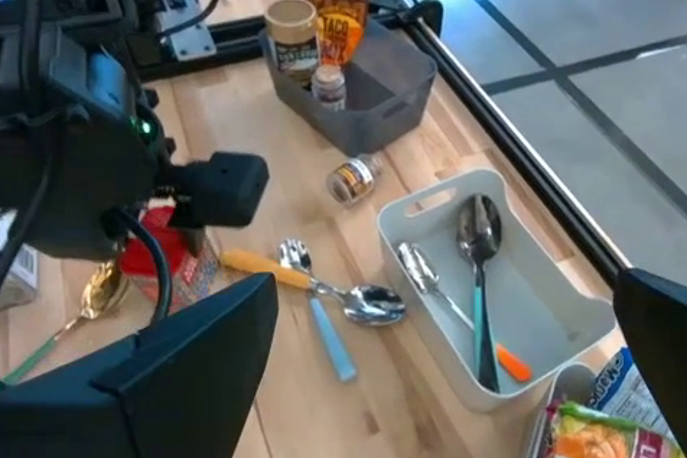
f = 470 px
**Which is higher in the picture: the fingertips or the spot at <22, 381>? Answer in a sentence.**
In the picture, the fingertips appear higher than the spot at <22, 381>.

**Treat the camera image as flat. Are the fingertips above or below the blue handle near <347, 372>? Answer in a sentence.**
The fingertips appear above the blue handle near <347, 372> in the camera image.

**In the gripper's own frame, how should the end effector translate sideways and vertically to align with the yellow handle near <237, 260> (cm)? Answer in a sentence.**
To line the gripper up with the yellow handle near <237, 260> in its own frame, it should move 18 cm to the left and 15 cm down.

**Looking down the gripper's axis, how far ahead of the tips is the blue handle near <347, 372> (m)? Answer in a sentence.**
Projected onto the approach axis, the distance from the fingertips to the blue handle near <347, 372> comes to 0.23 m.

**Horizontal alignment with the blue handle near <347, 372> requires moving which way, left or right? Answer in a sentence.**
The blue handle near <347, 372> is positioned to the gripper's left.

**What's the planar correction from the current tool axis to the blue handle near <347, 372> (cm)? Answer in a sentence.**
The alignment correction needed for the blue handle near <347, 372> in the gripper's own frame is 7 cm to the left and 21 cm down.

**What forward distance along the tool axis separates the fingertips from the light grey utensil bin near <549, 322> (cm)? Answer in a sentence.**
The forward offset of the light grey utensil bin near <549, 322> from the gripper's fingertips along the gripper's pointing direction is 29 cm.

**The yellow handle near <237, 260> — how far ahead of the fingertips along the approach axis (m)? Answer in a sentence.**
In the pointing direction, the distance still to close between the jaws and the yellow handle near <237, 260> is 0.32 m.

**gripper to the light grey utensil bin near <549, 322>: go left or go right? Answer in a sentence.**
For alignment with the light grey utensil bin near <549, 322>, the direction of travel is right.

